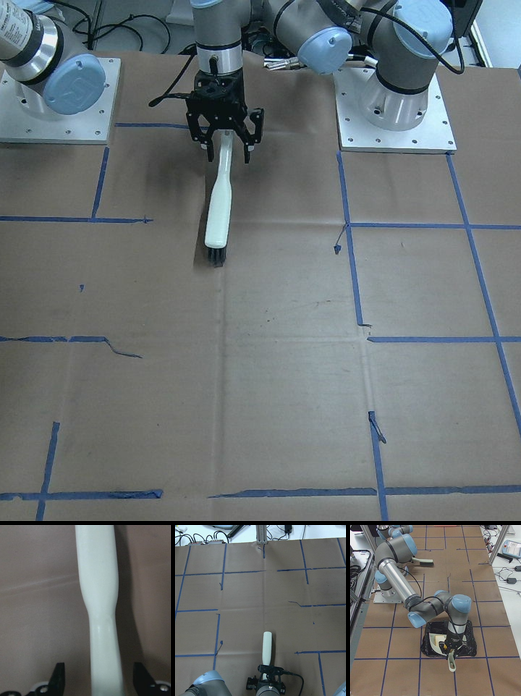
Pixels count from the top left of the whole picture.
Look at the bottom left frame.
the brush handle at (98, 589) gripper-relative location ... Left 0.003 m, then up 0.078 m, then back 0.000 m
